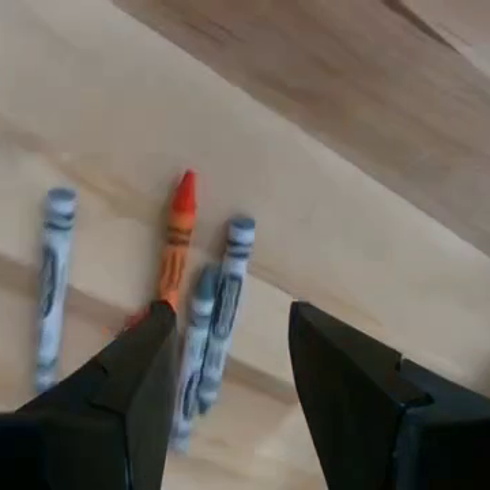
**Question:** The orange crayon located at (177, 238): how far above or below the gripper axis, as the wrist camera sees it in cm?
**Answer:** Up by 0.5 cm

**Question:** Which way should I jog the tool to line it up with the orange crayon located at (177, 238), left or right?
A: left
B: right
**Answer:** A

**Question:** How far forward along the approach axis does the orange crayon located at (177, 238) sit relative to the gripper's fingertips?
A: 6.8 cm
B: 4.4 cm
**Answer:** B

